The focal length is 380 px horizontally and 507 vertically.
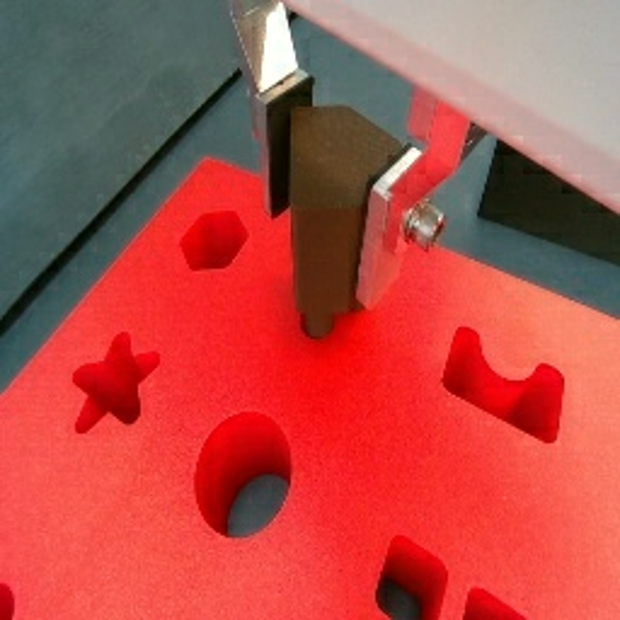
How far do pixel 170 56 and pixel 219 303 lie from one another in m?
0.26

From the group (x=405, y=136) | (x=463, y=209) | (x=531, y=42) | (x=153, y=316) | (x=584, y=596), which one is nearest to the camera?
(x=531, y=42)

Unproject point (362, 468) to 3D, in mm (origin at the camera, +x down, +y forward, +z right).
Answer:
(41, 133, 21)

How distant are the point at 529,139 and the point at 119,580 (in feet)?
0.47

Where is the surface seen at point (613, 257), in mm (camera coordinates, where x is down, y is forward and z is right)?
(-25, 232, 192)

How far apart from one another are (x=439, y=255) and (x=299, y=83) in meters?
0.09

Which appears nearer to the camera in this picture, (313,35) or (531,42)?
(531,42)

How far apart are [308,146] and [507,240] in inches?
7.13

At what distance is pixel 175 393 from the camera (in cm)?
15.3

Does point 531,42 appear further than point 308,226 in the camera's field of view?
No

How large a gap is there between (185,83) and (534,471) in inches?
14.39

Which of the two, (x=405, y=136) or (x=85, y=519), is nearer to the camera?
(x=85, y=519)

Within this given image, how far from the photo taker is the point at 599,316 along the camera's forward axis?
15.5cm

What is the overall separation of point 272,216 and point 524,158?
170 millimetres

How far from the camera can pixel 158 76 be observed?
1.121ft

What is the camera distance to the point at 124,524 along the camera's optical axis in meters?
0.13

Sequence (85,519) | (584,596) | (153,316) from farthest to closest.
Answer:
(153,316)
(85,519)
(584,596)

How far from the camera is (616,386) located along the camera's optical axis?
5.51 inches

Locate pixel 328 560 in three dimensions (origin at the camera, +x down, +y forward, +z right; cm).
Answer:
(5.9, 12.0, 0.8)

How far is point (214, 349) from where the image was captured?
0.16 metres

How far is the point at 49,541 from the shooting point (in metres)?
0.13

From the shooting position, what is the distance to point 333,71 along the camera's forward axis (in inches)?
14.64

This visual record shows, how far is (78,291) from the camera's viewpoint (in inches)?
10.12
